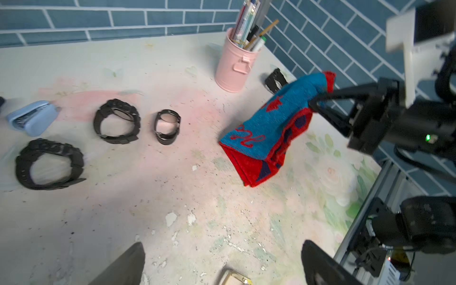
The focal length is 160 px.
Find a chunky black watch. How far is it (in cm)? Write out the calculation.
Pixel: (40, 146)
Edge pixels: (49, 140), (50, 189)
Span in pixels = sqrt((50 - 49)^2 + (189 - 140)^2) = 49 px
Actual span ≈ 7.3 cm
Depth = focal length * actual span / span in pixels = 160 * 7.3 / 49 = 23.8 cm
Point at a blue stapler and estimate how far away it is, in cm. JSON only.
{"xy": [34, 120], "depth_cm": 25.5}
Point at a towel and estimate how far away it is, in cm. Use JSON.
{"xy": [255, 145], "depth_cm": 33.0}
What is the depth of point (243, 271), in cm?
26.9
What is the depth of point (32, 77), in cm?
30.6
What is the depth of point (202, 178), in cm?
32.0
